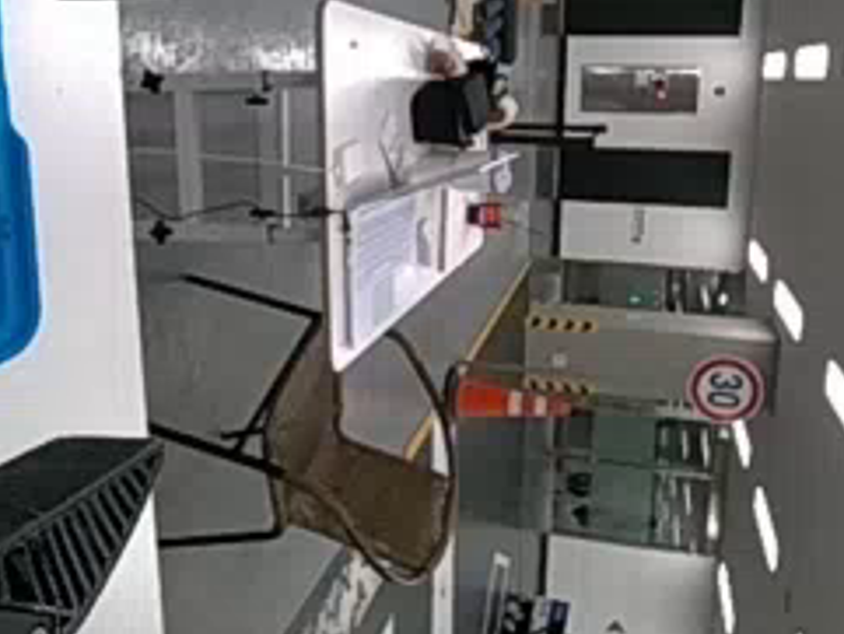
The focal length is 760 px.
true width of the round red-rimmed sign seen at [723, 390]: 0.45 m.
the round red-rimmed sign seen at [723, 390] depth (from camera): 4.80 m.
